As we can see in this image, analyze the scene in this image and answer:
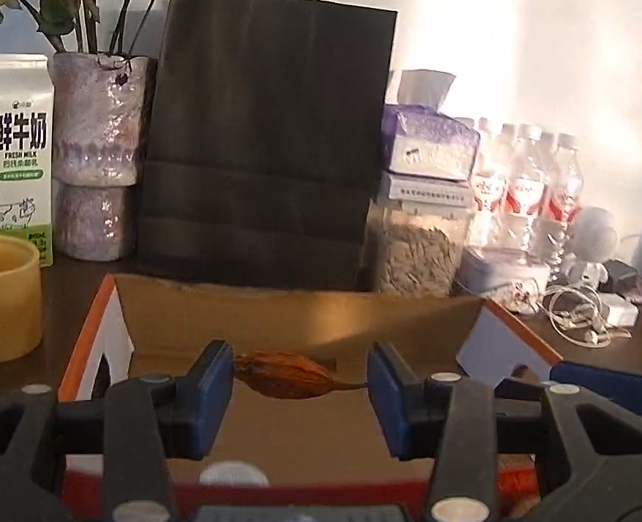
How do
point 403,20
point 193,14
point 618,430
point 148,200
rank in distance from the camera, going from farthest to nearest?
point 403,20, point 148,200, point 193,14, point 618,430

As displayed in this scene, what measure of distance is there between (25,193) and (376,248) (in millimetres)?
403

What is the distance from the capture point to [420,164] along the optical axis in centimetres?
57.7

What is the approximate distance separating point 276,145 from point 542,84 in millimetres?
399

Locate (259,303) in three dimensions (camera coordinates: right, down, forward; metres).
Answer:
(-0.049, 0.035, 0.436)

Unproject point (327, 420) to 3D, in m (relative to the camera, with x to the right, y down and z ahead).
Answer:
(0.006, 0.118, 0.392)

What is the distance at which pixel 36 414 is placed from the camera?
0.270 feet

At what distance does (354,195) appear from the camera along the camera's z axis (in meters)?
0.602

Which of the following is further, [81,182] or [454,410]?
[81,182]

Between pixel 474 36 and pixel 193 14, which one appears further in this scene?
pixel 474 36

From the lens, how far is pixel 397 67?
2.202 feet

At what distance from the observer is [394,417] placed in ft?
0.347

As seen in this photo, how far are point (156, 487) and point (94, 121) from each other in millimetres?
556

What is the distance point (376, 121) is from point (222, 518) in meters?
0.552

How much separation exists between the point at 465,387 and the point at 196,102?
1.742 ft

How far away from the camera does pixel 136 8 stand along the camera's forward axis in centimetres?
59.3

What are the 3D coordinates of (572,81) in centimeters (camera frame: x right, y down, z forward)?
(36.8, -25.4, 70.0)

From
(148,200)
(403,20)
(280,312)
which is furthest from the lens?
(403,20)

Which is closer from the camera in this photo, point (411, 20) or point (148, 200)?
point (148, 200)

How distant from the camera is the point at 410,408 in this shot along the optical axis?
4.03 inches

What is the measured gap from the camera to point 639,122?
2.393 ft

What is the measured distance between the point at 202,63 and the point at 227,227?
184 mm

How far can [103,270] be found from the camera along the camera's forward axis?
1.927ft
